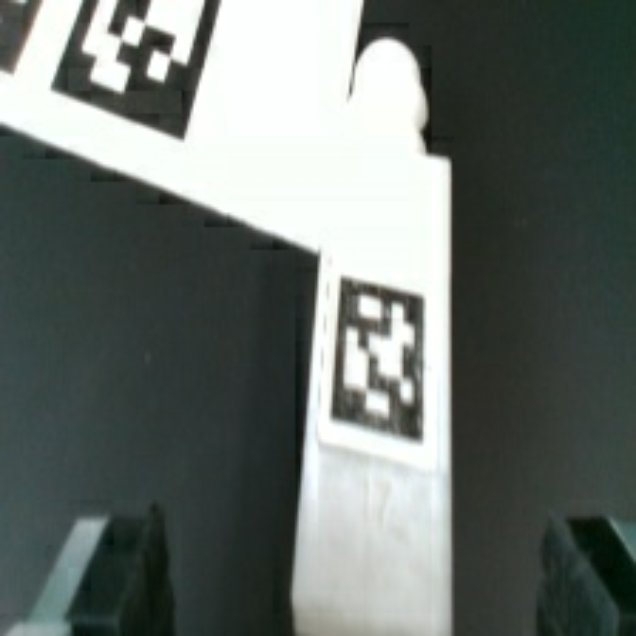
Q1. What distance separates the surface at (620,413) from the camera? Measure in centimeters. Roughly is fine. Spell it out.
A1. Thirteen centimetres.

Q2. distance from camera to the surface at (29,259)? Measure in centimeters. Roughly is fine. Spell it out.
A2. Thirteen centimetres.

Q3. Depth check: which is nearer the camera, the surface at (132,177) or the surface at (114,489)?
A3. The surface at (114,489).

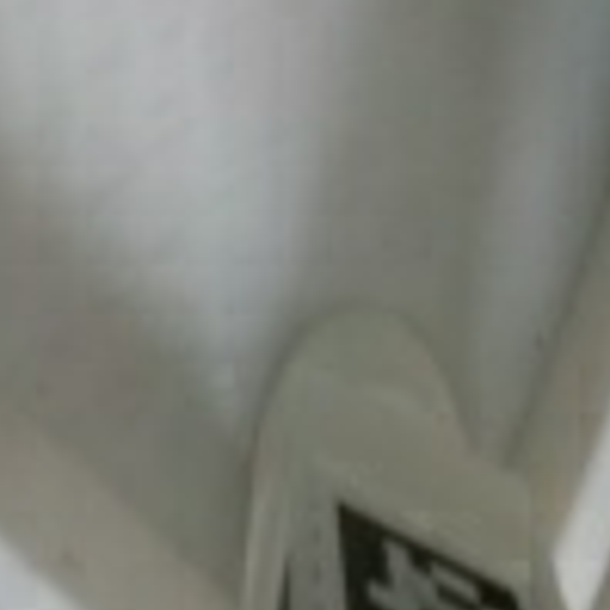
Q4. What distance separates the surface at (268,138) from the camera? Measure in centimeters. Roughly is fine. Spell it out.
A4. Fourteen centimetres.

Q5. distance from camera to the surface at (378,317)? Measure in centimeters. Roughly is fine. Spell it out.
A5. Fifteen centimetres.

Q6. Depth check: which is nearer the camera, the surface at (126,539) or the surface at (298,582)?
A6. The surface at (298,582).

